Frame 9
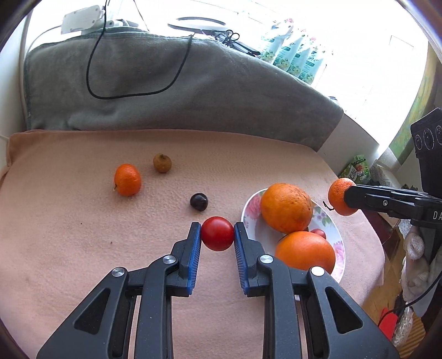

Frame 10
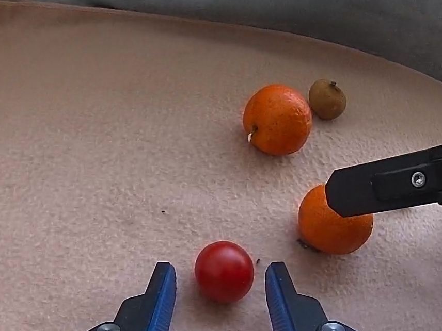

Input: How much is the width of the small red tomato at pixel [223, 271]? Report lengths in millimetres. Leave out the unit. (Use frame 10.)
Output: 24
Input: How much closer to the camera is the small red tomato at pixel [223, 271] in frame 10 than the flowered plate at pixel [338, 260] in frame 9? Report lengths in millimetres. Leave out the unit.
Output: 68
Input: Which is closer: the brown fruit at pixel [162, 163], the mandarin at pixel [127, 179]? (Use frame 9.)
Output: mandarin
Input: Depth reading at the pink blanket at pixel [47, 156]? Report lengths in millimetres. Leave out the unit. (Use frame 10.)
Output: 147
